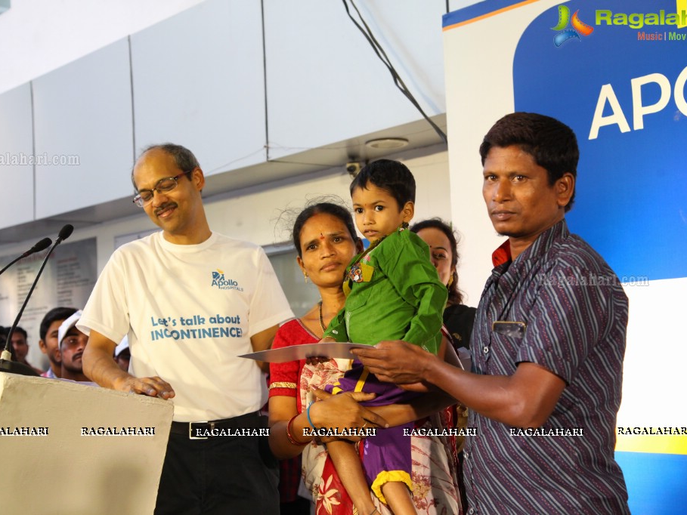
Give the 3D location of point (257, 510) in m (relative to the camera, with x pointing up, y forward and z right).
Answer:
(-0.82, 2.58, -0.28)

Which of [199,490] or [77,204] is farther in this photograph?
[77,204]

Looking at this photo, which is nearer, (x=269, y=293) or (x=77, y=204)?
(x=269, y=293)

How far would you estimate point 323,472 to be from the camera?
2.37 meters

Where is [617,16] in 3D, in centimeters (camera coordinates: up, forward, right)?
(87, 286, 99)

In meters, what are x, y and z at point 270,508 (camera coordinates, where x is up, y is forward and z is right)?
(-0.84, 2.64, -0.24)

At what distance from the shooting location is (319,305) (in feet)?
8.81

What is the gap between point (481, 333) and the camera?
1.74 metres

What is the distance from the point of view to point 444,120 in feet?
14.2

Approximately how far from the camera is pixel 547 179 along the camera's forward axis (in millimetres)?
1693

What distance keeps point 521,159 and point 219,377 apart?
136 cm

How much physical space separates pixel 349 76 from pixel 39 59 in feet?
13.8

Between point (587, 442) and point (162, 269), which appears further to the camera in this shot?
point (162, 269)

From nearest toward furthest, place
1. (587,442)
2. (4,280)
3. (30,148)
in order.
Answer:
1. (587,442)
2. (30,148)
3. (4,280)

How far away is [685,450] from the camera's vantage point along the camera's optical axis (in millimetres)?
2640

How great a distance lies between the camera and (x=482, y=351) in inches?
67.8

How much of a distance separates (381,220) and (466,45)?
0.99 metres

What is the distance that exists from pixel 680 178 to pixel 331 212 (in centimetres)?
120

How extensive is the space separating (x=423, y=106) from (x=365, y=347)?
2731 millimetres

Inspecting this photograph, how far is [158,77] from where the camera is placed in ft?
19.0

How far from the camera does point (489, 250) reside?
125 inches

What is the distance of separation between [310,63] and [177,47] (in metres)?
1.35

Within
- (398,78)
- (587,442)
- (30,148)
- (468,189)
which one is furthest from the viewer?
(30,148)
